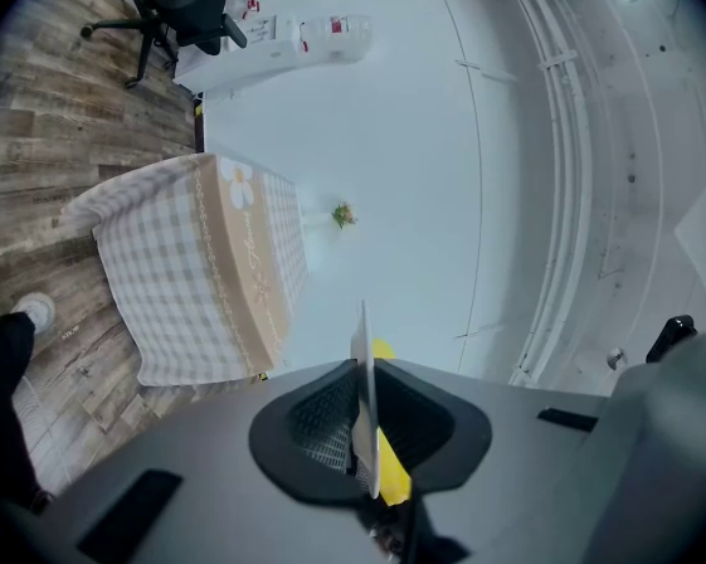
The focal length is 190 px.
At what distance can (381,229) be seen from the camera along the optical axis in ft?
3.714

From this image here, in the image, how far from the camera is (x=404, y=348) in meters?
1.467

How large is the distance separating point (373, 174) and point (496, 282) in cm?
125.7

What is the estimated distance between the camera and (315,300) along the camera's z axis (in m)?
1.285

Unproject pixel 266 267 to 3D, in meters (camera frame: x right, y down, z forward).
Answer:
(-0.269, -0.042, 0.560)

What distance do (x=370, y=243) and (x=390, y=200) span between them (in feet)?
0.958

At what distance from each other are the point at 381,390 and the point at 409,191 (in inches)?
46.34

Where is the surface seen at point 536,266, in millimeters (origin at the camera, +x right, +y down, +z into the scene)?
(1635, -110, 1271)

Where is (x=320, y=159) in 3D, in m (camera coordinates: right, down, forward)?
(-0.196, -0.705, 0.959)

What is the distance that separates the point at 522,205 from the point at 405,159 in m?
1.011

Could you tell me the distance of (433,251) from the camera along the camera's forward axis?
119.1 centimetres

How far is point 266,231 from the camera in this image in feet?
1.919

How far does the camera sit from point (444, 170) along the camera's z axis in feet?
3.260

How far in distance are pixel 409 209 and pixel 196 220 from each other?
3.509 ft

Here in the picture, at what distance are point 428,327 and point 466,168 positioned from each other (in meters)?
1.188

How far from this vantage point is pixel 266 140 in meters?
0.890

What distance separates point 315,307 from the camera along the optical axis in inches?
51.39

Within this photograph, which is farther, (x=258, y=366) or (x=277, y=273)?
(x=277, y=273)

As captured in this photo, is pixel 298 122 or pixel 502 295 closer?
pixel 298 122

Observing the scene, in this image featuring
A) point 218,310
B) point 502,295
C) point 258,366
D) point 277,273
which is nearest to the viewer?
point 218,310

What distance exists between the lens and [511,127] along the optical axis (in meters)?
0.851

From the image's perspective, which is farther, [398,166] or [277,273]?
[398,166]

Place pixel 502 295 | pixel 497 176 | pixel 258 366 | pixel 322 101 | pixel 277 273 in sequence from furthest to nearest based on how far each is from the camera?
pixel 502 295 > pixel 497 176 > pixel 322 101 > pixel 277 273 > pixel 258 366
